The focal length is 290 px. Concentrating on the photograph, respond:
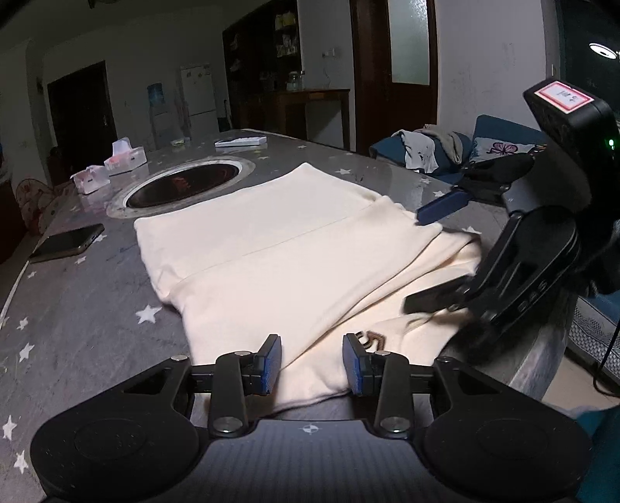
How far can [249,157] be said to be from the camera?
0.610 meters

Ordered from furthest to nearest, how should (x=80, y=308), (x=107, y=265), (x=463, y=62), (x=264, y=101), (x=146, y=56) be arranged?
1. (x=146, y=56)
2. (x=264, y=101)
3. (x=463, y=62)
4. (x=107, y=265)
5. (x=80, y=308)

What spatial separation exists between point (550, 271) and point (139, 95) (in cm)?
518.5

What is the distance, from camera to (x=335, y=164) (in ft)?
1.673

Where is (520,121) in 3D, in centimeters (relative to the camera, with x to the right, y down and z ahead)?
(127.6, -92.0, 122.5)

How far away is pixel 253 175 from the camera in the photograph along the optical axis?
493mm

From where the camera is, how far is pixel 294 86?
2507 millimetres

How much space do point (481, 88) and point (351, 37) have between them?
130.9 cm

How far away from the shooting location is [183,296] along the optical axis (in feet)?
0.650

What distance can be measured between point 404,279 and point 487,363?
0.297ft

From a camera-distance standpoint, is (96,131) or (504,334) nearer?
(504,334)

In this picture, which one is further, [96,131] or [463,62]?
[96,131]

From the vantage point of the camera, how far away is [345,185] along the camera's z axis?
1.253ft

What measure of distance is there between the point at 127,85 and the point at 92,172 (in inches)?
172.88

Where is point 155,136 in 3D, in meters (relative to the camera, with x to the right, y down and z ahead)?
(-2.563, -2.228, 3.829)

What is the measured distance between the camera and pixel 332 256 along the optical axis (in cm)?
23.6

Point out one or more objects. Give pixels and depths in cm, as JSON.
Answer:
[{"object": "cream garment", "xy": [294, 247], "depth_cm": 24.4}, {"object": "small brown emblem", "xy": [371, 339], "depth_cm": 16.7}, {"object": "round dark burner", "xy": [186, 183], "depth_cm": 51.2}, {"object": "phone", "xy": [67, 243], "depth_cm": 33.2}, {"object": "grey star-patterned table", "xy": [78, 305], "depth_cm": 22.7}, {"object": "white remote", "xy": [240, 141], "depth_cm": 72.5}]

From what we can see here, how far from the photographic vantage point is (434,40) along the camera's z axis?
1377 mm
